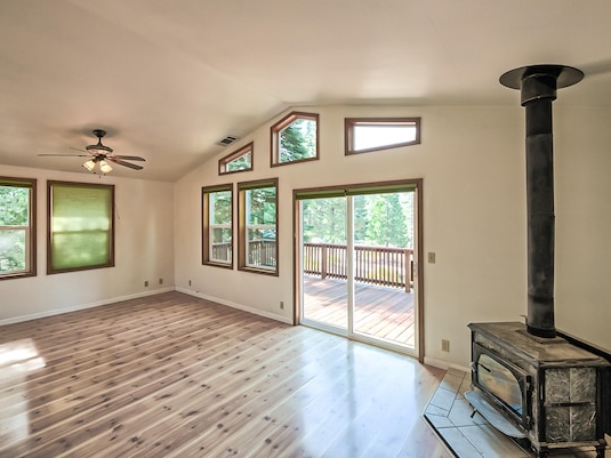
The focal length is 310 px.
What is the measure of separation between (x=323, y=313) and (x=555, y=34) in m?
4.09

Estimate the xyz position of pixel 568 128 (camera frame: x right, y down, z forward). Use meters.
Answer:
(2.28, -0.87, 2.72)

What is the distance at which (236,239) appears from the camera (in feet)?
18.1

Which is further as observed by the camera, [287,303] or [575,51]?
[287,303]

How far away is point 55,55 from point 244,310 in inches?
164

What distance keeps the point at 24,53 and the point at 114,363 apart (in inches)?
123

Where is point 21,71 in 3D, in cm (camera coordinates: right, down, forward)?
(-263, -146, 279)

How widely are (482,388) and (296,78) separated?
3273 millimetres

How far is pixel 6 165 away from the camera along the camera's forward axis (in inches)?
181

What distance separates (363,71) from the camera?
104 inches

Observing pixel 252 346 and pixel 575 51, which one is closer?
pixel 575 51

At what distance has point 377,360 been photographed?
352cm

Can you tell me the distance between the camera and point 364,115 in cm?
390

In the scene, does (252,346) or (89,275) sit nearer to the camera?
(252,346)

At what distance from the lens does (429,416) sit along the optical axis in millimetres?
2490

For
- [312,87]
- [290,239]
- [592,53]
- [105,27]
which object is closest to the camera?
[592,53]

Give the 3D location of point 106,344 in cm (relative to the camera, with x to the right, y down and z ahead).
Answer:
(-255, 148, 389)

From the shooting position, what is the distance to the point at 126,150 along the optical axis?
4.82 meters

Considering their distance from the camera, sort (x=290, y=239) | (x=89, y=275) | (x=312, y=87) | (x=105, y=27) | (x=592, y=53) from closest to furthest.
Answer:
(x=592, y=53)
(x=105, y=27)
(x=312, y=87)
(x=290, y=239)
(x=89, y=275)

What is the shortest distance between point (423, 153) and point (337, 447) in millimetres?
2926

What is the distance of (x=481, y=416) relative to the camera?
2428 millimetres

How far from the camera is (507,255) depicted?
3005mm

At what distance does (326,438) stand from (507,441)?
1281 millimetres
